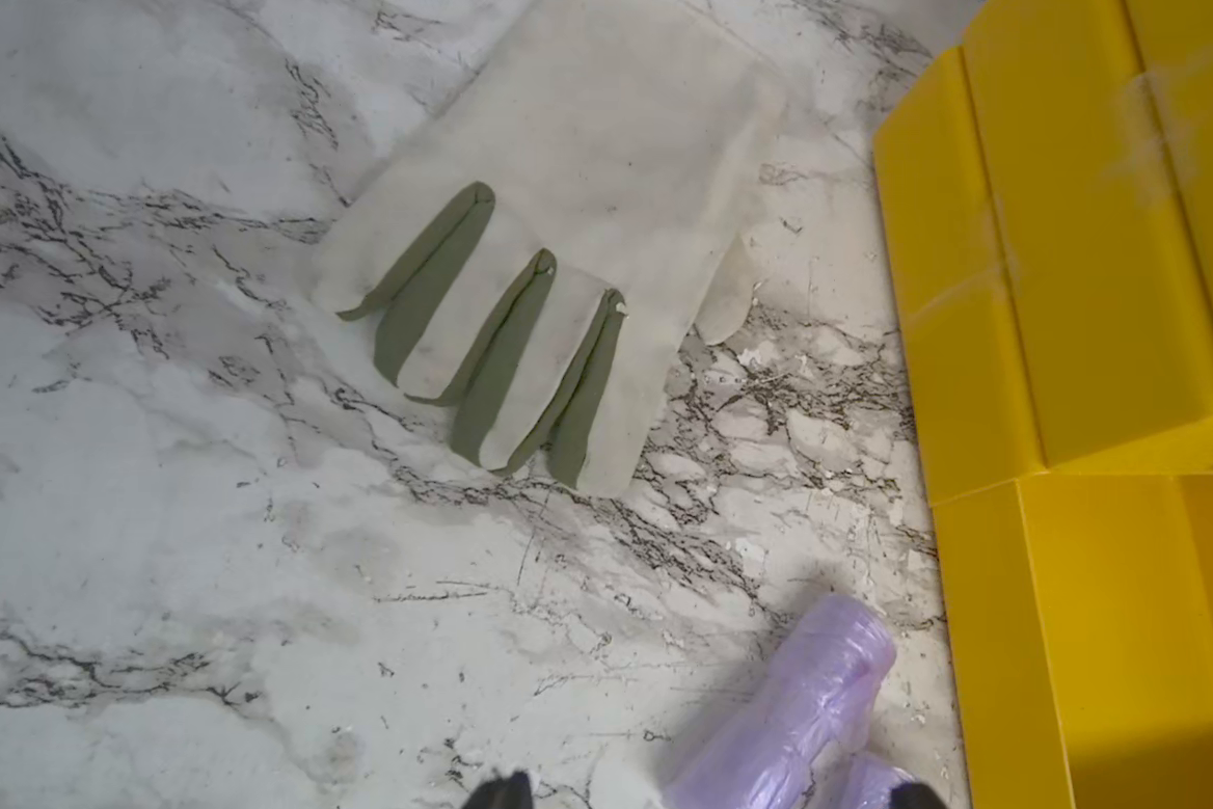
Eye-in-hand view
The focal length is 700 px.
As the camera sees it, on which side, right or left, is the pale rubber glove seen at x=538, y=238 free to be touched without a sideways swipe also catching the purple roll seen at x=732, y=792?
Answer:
Left.
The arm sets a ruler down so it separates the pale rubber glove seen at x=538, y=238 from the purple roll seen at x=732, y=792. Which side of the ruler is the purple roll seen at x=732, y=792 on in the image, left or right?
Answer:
Right.
